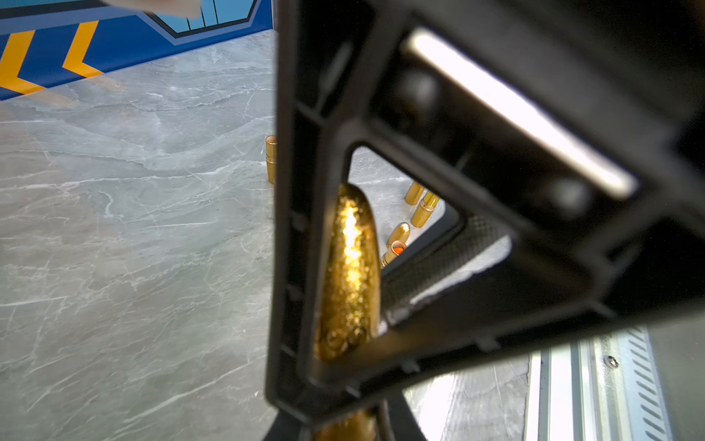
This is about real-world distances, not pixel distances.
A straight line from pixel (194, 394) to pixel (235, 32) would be 28.2 inches long.
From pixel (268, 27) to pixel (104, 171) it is 23.4 inches.
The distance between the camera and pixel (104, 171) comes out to 11.6 inches.
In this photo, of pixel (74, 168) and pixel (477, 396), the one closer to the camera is pixel (477, 396).
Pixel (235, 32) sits 24.2 inches from the camera.
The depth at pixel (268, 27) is 27.1 inches.
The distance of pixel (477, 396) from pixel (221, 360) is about 8.8 inches.
